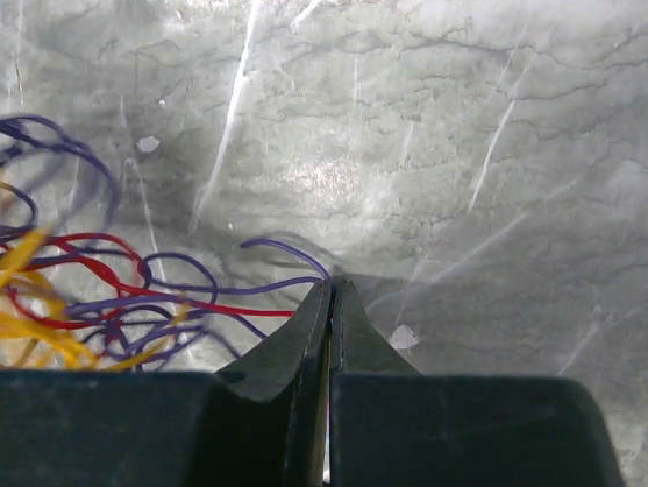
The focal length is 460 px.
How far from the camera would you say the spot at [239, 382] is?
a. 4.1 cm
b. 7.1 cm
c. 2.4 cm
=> b. 7.1 cm
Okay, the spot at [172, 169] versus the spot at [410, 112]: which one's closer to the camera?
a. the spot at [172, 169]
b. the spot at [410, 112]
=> b. the spot at [410, 112]
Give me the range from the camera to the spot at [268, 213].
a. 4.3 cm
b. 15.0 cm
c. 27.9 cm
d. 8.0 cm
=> b. 15.0 cm
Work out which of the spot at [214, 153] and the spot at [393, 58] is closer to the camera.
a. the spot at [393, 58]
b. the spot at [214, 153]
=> a. the spot at [393, 58]
